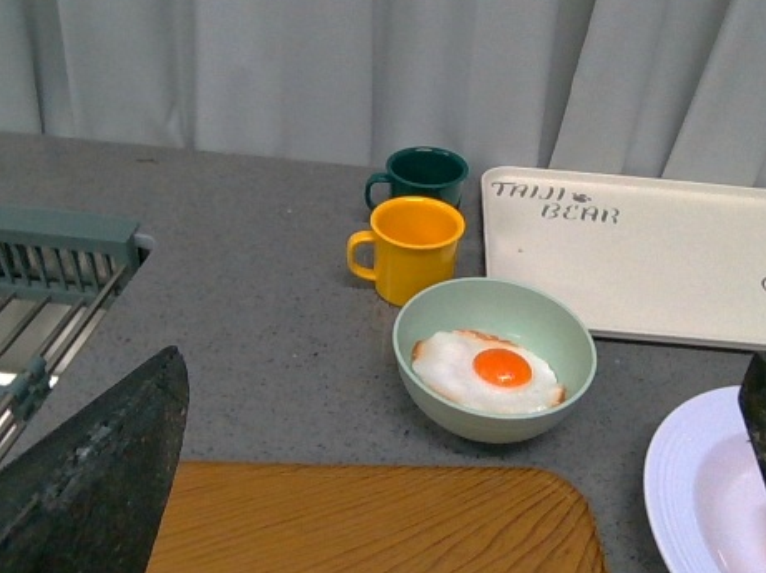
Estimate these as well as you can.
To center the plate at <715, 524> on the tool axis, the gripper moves seventeen centimetres to the right and twenty-six centimetres down.
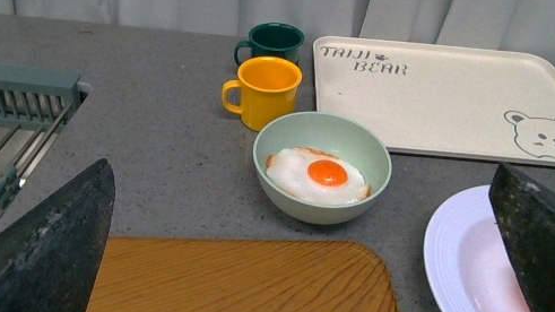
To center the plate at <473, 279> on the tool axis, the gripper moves eighteen centimetres to the right and twenty-six centimetres down.
